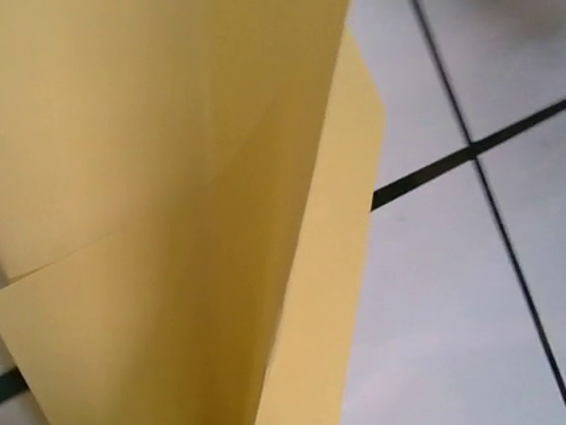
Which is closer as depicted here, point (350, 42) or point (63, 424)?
point (63, 424)

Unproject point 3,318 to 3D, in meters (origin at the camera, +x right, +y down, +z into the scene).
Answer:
(-0.041, 0.015, 0.078)

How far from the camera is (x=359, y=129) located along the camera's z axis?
13.5 centimetres

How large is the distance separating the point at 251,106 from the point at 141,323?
4.8 centimetres

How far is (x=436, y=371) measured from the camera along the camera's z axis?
135 mm

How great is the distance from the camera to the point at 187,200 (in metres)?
0.100

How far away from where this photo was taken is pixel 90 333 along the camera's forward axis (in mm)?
85

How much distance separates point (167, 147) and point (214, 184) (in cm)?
1.1

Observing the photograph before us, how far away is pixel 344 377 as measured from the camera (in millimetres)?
116

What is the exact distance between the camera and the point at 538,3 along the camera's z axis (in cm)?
21.2

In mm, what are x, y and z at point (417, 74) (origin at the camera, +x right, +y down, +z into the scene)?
(35, -36, 157)

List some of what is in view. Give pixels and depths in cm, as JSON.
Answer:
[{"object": "sheet", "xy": [167, 207], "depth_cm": 9.8}]

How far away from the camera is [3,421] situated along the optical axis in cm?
7.5

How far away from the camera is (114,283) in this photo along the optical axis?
0.089m

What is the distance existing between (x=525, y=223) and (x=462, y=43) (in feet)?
0.184

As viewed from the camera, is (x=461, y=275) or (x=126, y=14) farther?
(x=461, y=275)

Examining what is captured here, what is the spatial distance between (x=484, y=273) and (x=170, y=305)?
0.313ft

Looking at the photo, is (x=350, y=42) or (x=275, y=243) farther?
(x=350, y=42)
